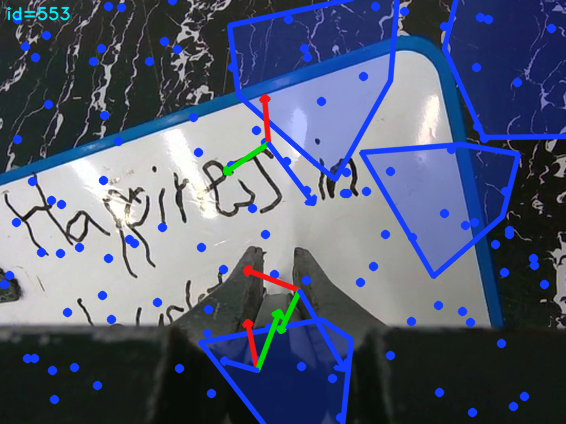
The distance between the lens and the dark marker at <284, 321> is 3.3 inches.
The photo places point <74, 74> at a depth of 18.9 inches.
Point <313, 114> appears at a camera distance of 7.4 inches.
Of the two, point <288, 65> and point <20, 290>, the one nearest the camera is point <20, 290>.
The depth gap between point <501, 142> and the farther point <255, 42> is 4.3 inches.
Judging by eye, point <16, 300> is 10.1 inches from the camera.
